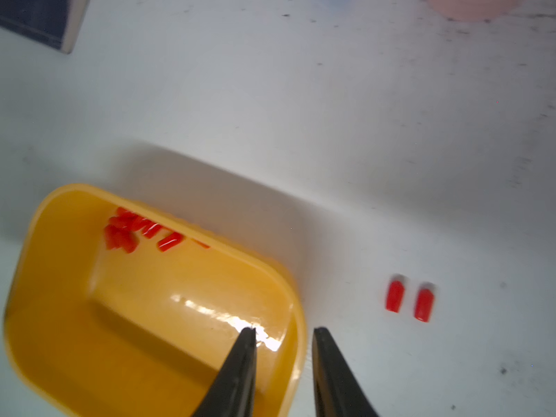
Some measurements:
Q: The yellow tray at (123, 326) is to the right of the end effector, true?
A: No
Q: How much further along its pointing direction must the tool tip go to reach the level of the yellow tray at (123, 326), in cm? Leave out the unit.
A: 10.0
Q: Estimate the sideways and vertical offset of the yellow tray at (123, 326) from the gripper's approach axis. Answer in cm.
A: left: 16.1 and down: 12.2
